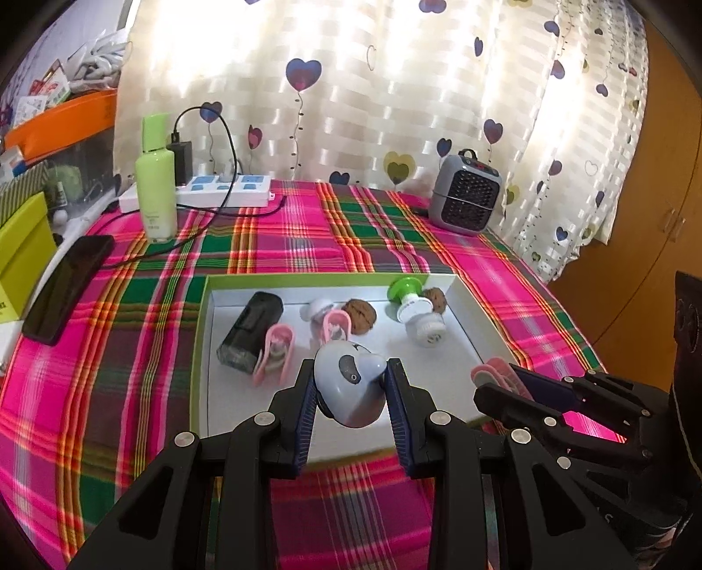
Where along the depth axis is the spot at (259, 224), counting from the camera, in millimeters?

The depth is 321 millimeters.

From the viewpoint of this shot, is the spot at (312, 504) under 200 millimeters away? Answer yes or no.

yes

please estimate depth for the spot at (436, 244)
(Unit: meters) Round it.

0.39 meters, roughly.

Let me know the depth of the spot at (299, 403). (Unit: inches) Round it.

3 inches, roughly.

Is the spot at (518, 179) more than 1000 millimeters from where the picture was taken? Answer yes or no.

no

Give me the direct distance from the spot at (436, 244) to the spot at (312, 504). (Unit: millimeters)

Approximately 368 millimeters.

